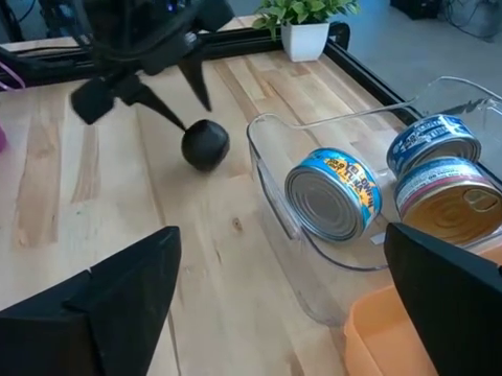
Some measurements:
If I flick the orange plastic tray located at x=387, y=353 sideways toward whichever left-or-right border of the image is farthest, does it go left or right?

left

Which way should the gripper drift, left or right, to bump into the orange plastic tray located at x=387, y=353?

right

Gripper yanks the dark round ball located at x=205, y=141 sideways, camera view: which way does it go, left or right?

right

